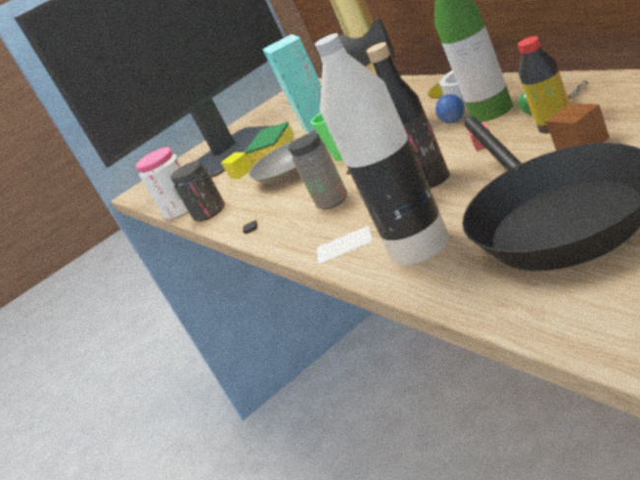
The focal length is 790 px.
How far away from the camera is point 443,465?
5.803ft

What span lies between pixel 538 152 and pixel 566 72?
29.4 cm

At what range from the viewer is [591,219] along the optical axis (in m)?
0.95

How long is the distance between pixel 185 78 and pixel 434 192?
78.7 centimetres

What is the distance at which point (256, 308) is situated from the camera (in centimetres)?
221.8

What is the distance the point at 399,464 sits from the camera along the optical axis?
1.83 meters

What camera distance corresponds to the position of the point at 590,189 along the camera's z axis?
1.01 m

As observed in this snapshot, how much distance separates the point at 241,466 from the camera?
208.1 cm

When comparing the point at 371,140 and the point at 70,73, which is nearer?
the point at 371,140

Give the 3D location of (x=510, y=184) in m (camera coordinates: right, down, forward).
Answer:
(0.256, -0.075, 1.061)

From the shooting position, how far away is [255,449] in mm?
2117

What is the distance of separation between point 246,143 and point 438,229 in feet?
2.90

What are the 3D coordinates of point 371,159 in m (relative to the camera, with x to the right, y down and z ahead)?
(0.064, -0.100, 0.989)

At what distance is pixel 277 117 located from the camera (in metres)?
1.95

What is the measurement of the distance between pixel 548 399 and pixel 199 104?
1.04m

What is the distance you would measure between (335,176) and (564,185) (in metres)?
0.40

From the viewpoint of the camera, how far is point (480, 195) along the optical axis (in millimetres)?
1045

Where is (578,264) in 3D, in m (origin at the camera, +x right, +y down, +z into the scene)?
(0.293, 0.028, 0.893)

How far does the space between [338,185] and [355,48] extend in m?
0.26
